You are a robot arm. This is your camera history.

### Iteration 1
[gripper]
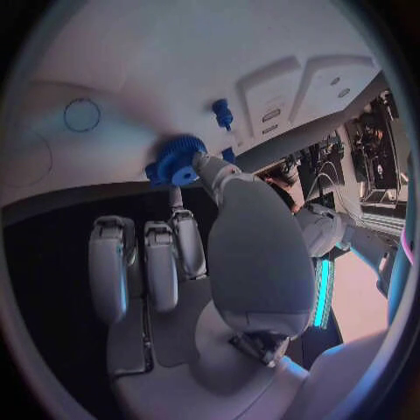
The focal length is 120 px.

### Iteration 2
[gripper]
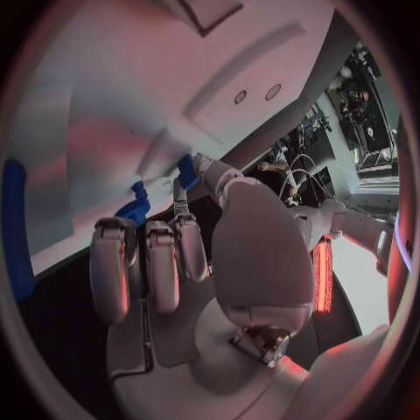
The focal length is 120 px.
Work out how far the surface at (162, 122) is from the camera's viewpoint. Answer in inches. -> around 2.8 inches
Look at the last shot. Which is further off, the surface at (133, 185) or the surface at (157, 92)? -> the surface at (133, 185)
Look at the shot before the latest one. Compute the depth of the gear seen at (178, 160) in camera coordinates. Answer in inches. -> around 5.0 inches
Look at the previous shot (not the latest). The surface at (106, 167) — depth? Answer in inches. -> around 3.6 inches
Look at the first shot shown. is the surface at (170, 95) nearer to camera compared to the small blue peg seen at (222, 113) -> yes
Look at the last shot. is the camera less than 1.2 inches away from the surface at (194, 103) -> no
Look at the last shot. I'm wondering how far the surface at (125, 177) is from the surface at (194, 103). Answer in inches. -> around 3.2 inches
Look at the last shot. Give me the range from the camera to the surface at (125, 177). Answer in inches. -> around 3.7 inches
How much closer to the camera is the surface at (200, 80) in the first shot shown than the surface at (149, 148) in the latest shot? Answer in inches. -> 1.1 inches
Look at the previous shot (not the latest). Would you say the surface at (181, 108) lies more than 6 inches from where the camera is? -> no
